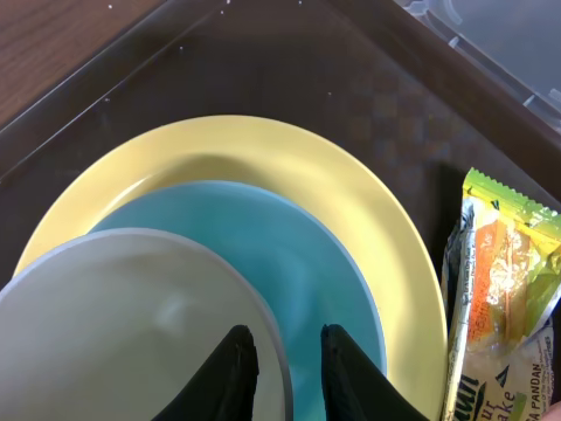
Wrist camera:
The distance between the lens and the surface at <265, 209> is 0.135 m.
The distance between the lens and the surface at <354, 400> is 0.061 m.
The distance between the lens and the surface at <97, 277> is 0.107 m.
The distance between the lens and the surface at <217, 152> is 0.180 m.
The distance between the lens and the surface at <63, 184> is 0.201 m.
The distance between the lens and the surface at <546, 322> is 0.144 m.
